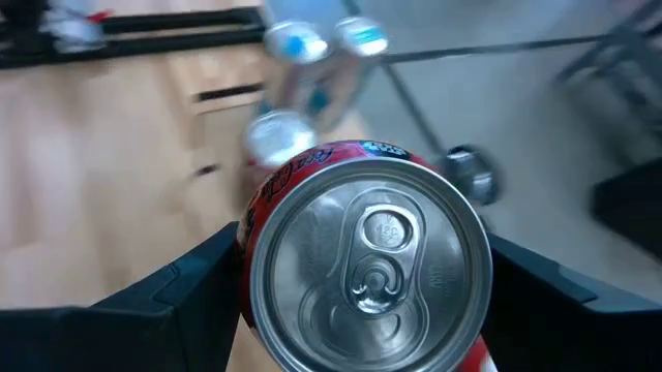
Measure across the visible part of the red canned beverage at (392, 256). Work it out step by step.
Physical size ≈ 5.7 cm
Edge pixels: (242, 256), (491, 256)
Apparent size = 491 − 242 = 249 px
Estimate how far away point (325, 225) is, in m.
0.071
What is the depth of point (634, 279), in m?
1.857
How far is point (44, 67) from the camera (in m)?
0.520
